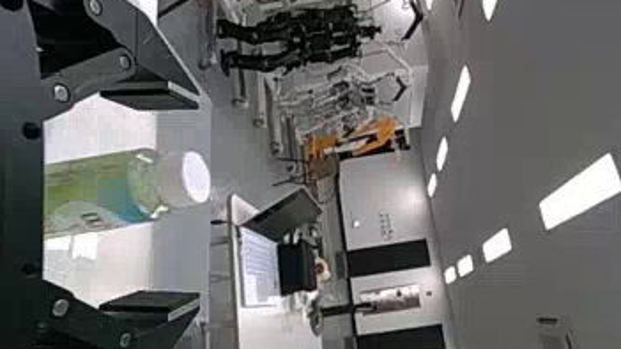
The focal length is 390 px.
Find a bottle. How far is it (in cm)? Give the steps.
Position in the image: (110, 192)
Edges: (118, 152), (130, 224)
Span in pixels = √((130 - 118)² + (224 - 152)²) = 73 px
Actual span ≈ 5.2 cm
Distance = focal length · actual span / span in pixels = 390 · 5.2 / 73 = 27.8 cm
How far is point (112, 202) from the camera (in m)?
0.268
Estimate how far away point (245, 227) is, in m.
1.238
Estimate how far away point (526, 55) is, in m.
3.500
